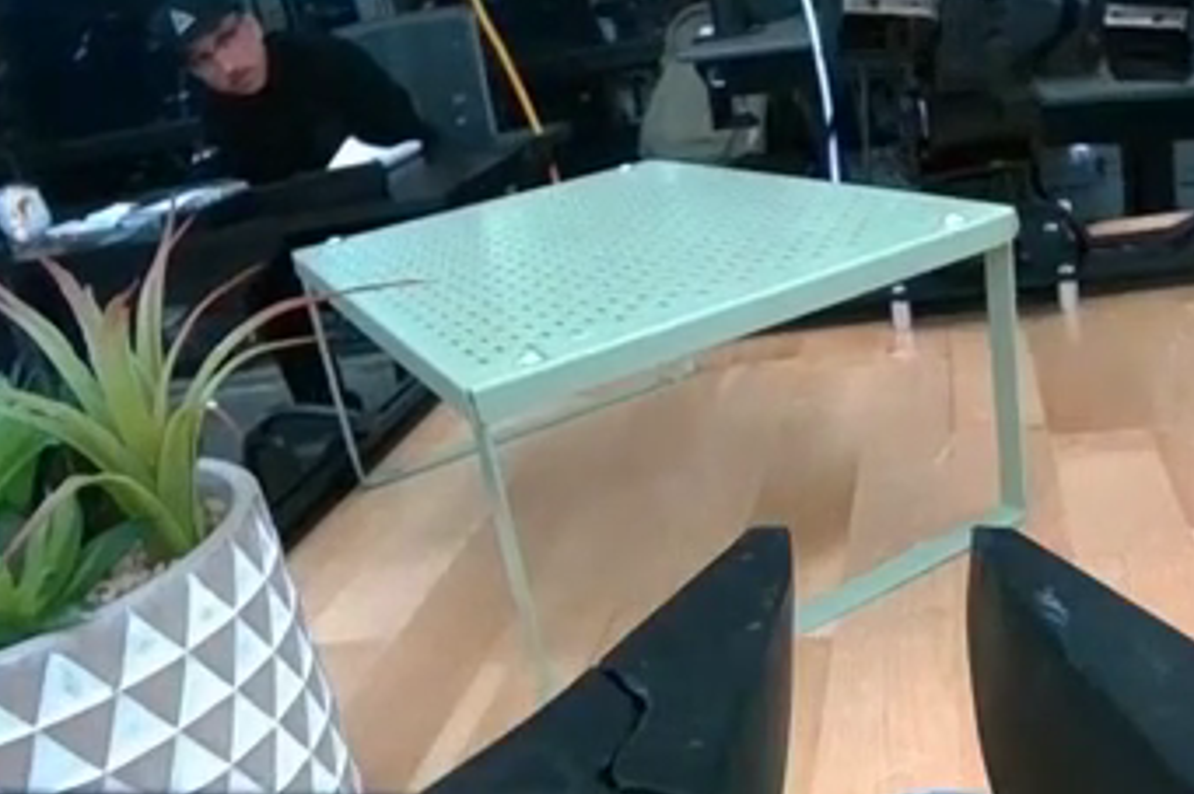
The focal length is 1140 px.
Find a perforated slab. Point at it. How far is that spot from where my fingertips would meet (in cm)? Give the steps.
Where the fingertips would meet: at (875, 579), depth ≈ 11.0 cm
Perforated slab: at (593, 278), depth ≈ 44.5 cm
Ahead = object depth - fingertip depth = 44.5 - 11.0 = 33.5 cm
Right of the fingertips ≈ -7.9 cm
Down from the fingertips ≈ -5.9 cm
Straight-line distance = √(ahead² + right² + down²) = √(33.5² + (-7.9)² + (-5.9)²) = 34.9 cm
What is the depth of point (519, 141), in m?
2.453
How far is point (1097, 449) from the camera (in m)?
0.531
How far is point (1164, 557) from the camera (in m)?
0.436
